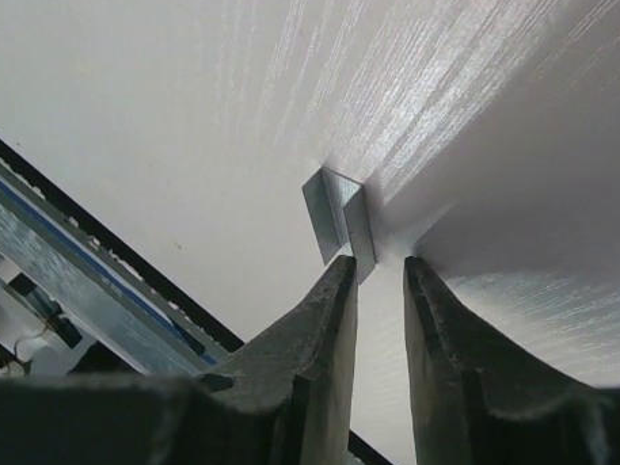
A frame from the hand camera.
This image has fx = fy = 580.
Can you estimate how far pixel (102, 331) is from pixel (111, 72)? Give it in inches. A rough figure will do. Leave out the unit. 24
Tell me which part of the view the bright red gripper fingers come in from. The bottom, but they're black, not red.
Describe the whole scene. A small, grey, channel-shaped piece that looks like a strip of staples lies on a pale, shiny surface. Two dark gripper fingers reach in from the bottom of the view. At the lower left, past the dark edge of the surface, there is a grey rail with a blue stripe and some background clutter.
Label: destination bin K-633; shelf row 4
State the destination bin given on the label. The destination bin is K-633.
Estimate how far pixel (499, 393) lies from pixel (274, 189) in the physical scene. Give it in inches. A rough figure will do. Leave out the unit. 4
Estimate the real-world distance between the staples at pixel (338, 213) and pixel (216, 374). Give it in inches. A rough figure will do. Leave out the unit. 3
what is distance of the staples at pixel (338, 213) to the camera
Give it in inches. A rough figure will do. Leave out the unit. 6
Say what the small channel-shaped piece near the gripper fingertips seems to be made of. It seems to be made of metal.
